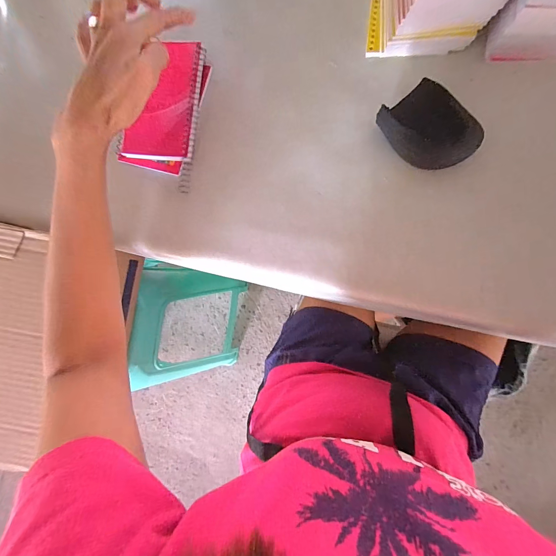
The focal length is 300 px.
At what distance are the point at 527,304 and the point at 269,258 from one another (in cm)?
24.9

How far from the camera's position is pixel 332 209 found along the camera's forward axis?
0.317m

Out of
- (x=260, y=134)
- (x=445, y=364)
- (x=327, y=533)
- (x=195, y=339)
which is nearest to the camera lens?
(x=327, y=533)

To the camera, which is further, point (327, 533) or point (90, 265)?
point (90, 265)

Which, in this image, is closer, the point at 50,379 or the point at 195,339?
the point at 50,379

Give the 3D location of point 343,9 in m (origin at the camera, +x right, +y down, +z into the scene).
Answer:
(0.070, -0.286, 0.325)

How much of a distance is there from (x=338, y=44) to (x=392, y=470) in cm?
41.3

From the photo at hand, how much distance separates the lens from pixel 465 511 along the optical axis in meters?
0.222

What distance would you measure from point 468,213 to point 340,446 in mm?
251

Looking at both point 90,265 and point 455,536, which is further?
point 90,265

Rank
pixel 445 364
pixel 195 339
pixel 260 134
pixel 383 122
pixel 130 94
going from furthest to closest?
pixel 195 339 → pixel 445 364 → pixel 260 134 → pixel 383 122 → pixel 130 94

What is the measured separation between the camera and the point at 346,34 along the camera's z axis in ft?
1.061

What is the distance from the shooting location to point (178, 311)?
117.1cm

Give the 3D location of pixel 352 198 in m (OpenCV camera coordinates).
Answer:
(0.077, -0.081, 0.314)

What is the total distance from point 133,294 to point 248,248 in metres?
0.372

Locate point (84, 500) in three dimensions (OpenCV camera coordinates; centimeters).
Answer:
(-11.0, 12.7, 17.4)

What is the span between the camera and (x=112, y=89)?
248 mm

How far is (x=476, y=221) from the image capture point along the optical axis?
295 millimetres

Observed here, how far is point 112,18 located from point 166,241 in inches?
7.85

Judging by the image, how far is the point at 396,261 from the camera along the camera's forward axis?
30.7 cm

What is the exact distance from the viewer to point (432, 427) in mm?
387

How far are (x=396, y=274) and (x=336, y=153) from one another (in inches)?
5.43

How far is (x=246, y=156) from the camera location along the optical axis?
0.333m
